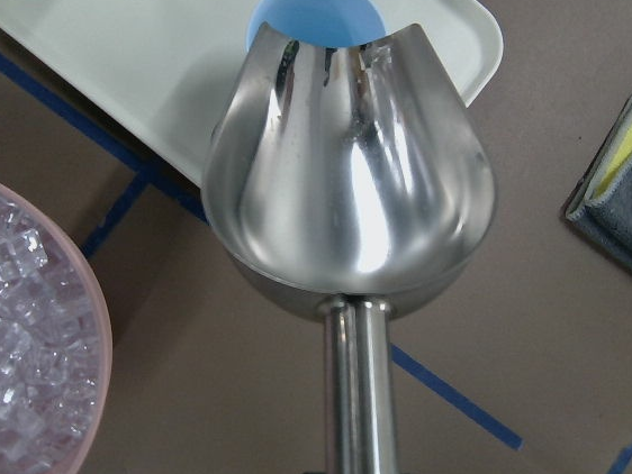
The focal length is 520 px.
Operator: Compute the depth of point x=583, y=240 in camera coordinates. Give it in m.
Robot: It's 0.381 m away.
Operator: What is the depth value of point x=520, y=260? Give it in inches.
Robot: Estimated at 14.8 in.
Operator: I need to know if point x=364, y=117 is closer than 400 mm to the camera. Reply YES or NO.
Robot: YES
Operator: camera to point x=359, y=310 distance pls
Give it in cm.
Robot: I'd say 14.0 cm.
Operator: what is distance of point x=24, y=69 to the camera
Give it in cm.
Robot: Point x=24, y=69 sits about 33.8 cm away.
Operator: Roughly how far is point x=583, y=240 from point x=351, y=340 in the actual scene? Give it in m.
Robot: Around 0.309 m, point to point.
